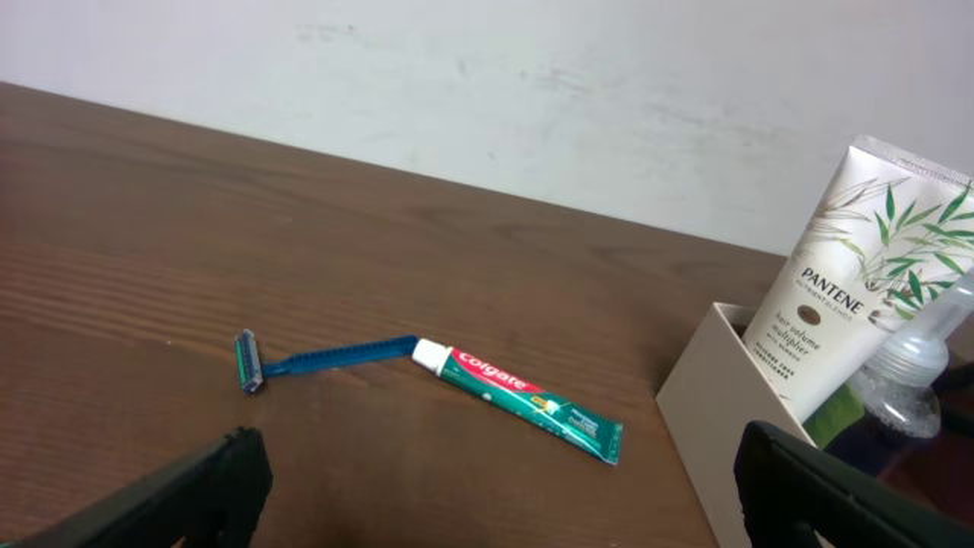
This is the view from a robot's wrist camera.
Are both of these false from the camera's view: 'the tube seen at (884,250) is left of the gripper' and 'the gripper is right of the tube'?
yes
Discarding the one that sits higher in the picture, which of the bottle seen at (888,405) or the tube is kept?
the bottle
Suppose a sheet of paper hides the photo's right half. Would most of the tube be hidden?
yes
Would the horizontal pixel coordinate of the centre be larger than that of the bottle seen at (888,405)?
no
